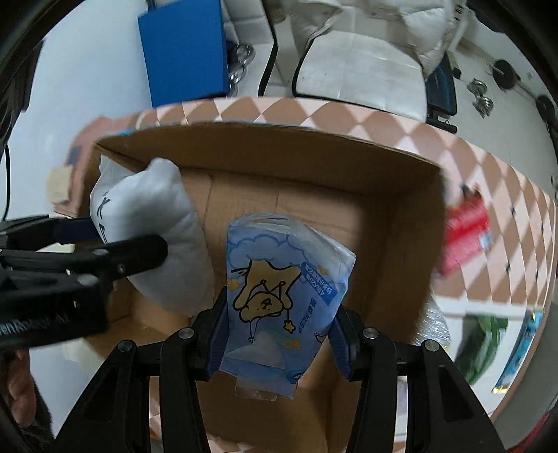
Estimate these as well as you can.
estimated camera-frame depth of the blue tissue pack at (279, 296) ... 0.095 m
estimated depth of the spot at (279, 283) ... 0.094 m
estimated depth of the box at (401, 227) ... 0.162 m
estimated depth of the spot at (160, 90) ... 0.541 m
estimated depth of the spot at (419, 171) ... 0.114 m
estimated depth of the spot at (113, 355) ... 0.055 m
